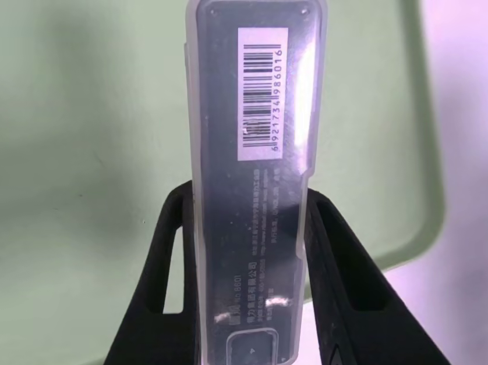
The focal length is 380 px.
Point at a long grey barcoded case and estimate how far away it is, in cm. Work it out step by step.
Position in the image: (254, 192)
Opposite edges: (193, 189), (307, 189)
Size in the image = 307 - 193 = 114 px
Physical size ≈ 4.1 cm
Depth = focal length × physical size / size in the image = 380 × 4.1 / 114 = 13.7 cm
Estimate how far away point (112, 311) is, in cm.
22.6
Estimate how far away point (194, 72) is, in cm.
12.0
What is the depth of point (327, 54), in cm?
23.9
